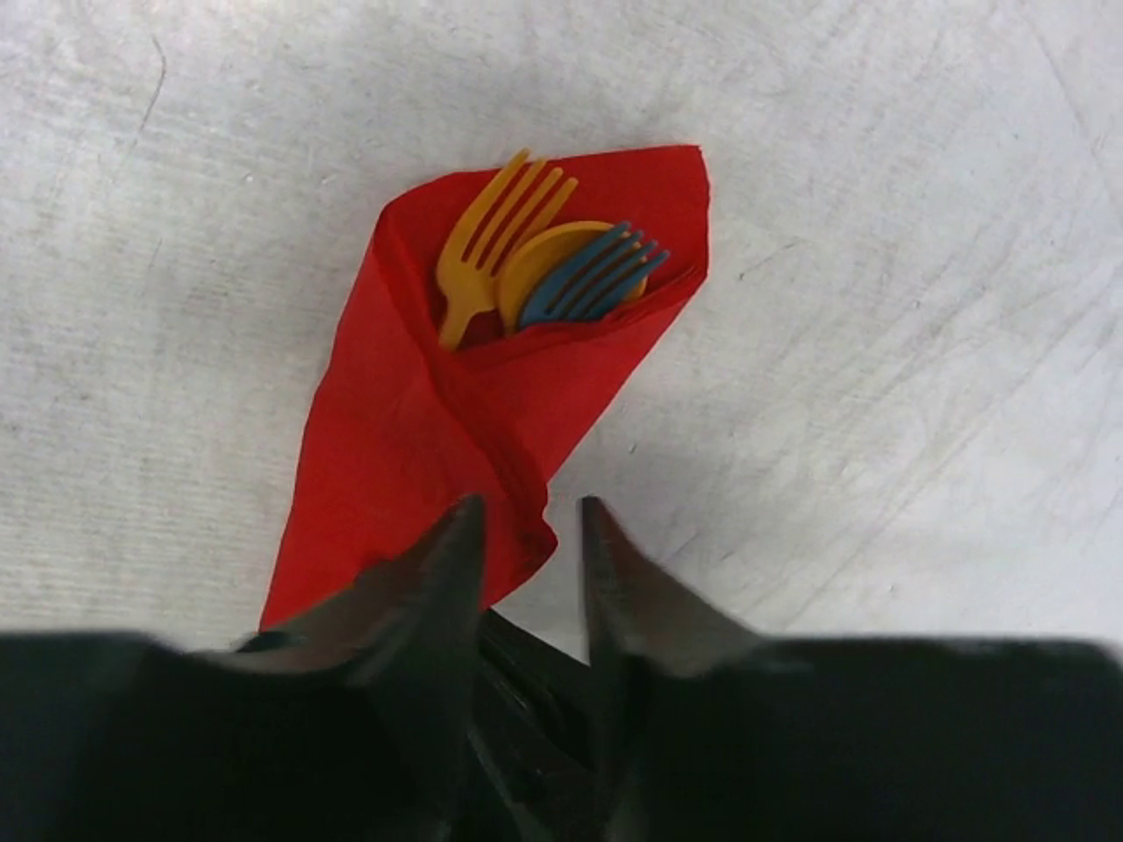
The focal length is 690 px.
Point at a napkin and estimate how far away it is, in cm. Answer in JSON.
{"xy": [418, 425], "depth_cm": 18.9}
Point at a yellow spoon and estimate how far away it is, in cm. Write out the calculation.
Position in the image: (544, 253)
Edge pixels: (498, 308), (579, 221)
Size in pixels = √((579 - 498)² + (308 - 221)²) = 119 px
Actual size ≈ 3.3 cm
Depth = focal length × actual size / size in pixels = 690 × 3.3 / 119 = 19.1 cm
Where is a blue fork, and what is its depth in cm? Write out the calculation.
Position in the image: (583, 290)
Edge pixels: (568, 258), (609, 310)
Size in pixels = √((609 - 568)² + (310 - 258)²) = 66 px
Actual size ≈ 2.0 cm
Depth = focal length × actual size / size in pixels = 690 × 2.0 / 66 = 20.9 cm
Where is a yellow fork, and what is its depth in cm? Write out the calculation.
Position in the image: (465, 272)
Edge pixels: (448, 305), (545, 161)
Size in pixels = √((545 - 448)² + (305 - 161)²) = 174 px
Actual size ≈ 4.7 cm
Depth = focal length × actual size / size in pixels = 690 × 4.7 / 174 = 18.6 cm
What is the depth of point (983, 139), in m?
0.226
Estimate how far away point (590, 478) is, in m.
0.245
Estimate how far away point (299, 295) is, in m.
0.189
